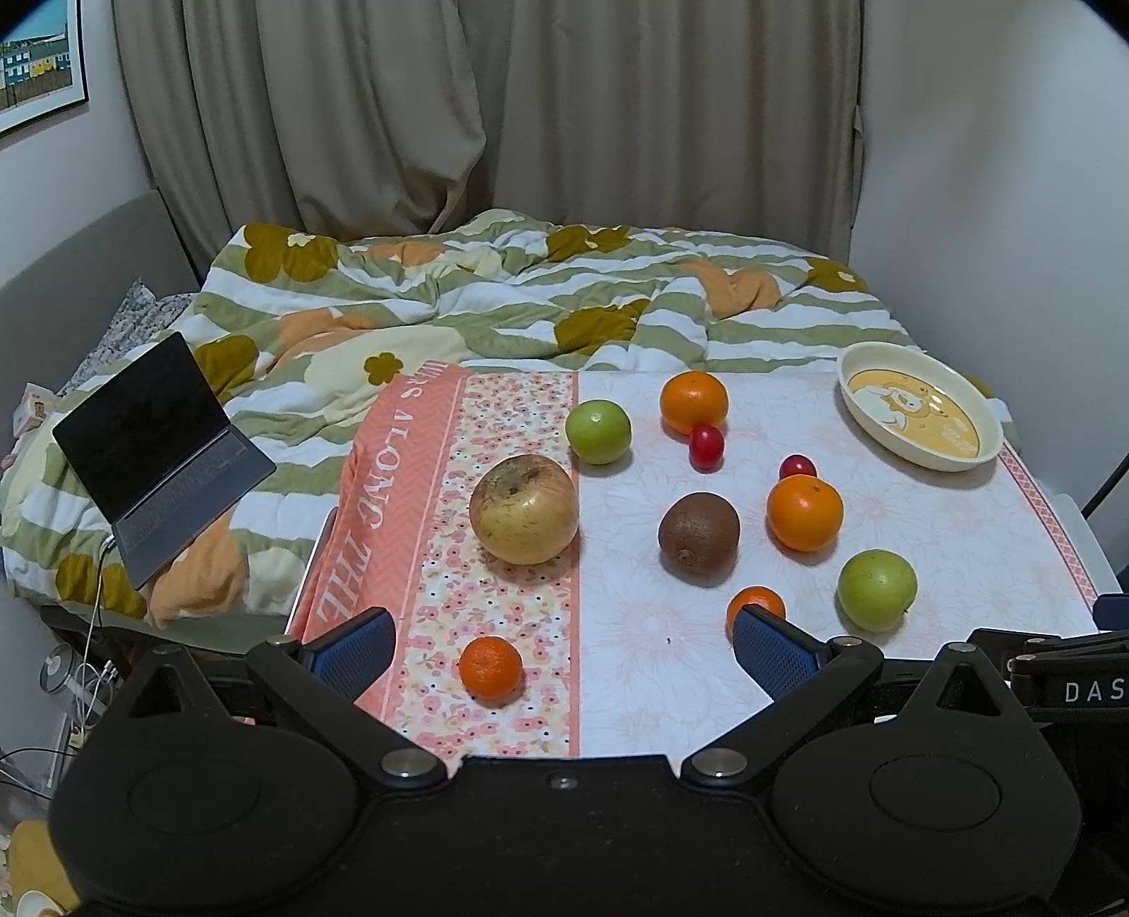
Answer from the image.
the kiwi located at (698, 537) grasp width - 2.1 inches
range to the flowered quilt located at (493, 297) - 38.8 inches
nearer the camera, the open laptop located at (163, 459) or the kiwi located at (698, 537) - the kiwi
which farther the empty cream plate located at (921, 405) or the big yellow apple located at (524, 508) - the empty cream plate
